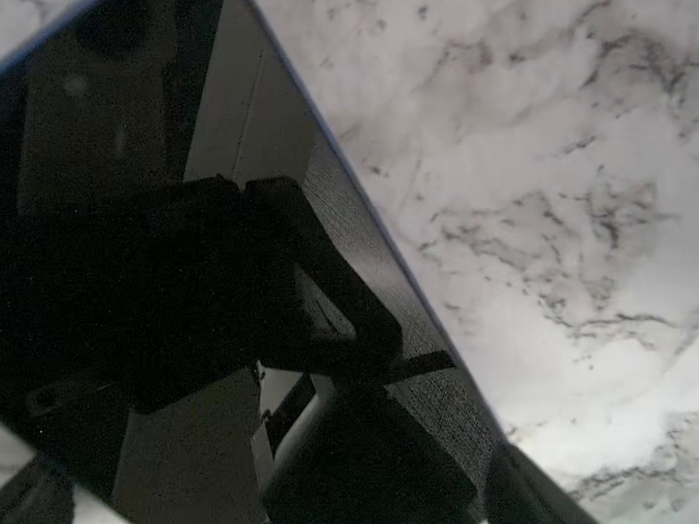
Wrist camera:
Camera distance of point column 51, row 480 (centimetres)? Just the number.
8.6
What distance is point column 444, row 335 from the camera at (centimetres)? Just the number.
12.5
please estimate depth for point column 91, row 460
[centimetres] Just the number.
8.9
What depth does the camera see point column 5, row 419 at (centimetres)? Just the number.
8.0
